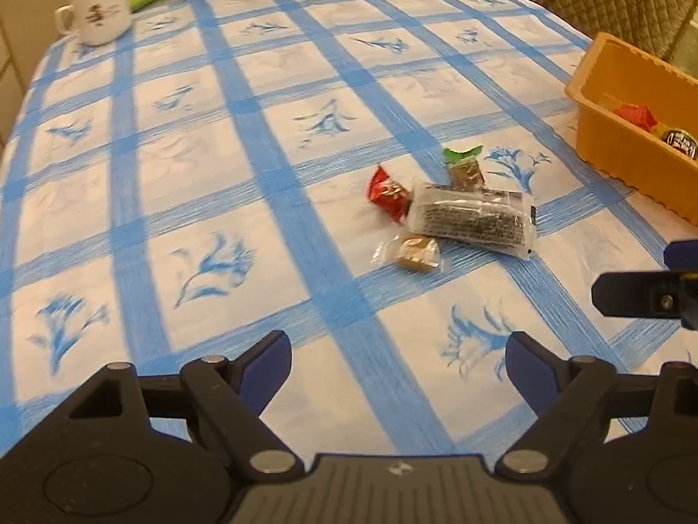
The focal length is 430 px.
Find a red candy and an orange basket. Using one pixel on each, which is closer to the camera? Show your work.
Red candy: at (383, 191), depth ≈ 27.7 cm
Orange basket: at (614, 73), depth ≈ 43.2 cm
Depths: 27.7 < 43.2
Closer: red candy
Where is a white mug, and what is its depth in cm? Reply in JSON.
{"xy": [97, 11], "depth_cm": 40.1}
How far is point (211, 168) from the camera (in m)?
0.308
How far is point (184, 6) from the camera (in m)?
0.515
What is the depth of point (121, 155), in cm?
31.0
